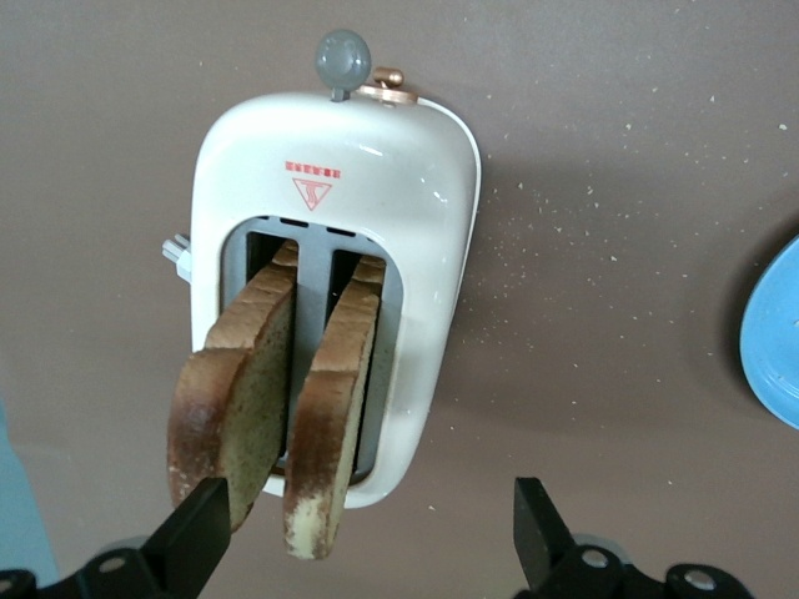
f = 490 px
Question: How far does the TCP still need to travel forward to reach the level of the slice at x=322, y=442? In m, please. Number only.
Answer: 0.006

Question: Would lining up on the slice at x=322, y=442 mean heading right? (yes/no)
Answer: No.

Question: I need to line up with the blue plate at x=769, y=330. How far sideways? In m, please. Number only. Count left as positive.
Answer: -0.275

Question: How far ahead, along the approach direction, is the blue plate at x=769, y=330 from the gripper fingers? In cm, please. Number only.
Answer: 18.7

